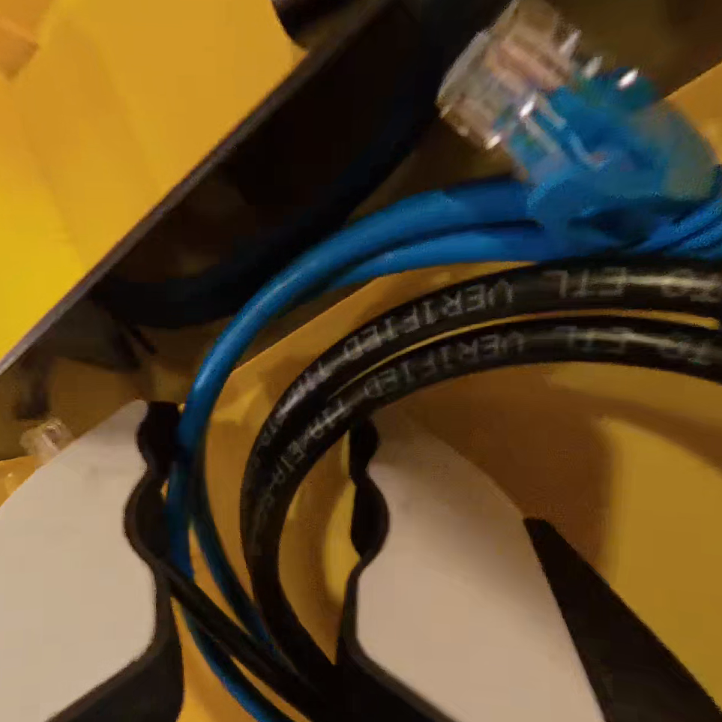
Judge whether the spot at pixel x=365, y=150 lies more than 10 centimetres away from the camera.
no
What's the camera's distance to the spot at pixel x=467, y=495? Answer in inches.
3.9 inches
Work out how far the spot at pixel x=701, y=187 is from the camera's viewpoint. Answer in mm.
72 millimetres
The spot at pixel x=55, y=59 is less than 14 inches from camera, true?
yes
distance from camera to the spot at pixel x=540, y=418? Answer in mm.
134 millimetres
